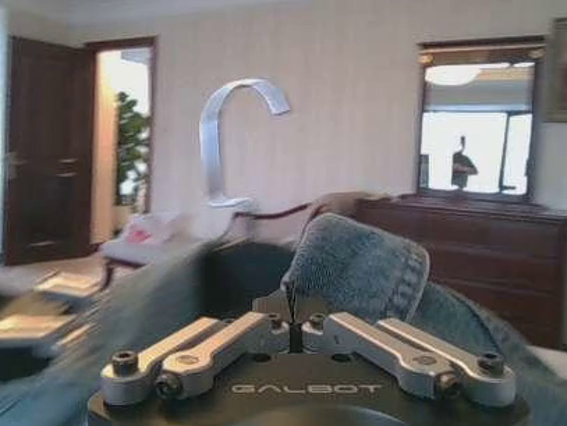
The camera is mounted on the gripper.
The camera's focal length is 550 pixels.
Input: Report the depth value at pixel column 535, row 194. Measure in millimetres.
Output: 3353mm, roughly.
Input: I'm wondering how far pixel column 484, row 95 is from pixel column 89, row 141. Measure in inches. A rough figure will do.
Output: approx 139in
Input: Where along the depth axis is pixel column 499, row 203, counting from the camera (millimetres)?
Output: It's 3357mm away.
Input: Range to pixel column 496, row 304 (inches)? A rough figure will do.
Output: Looks like 120in.
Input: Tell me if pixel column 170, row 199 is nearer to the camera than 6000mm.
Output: yes
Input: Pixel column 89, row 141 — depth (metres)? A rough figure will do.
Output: Roughly 5.11m.
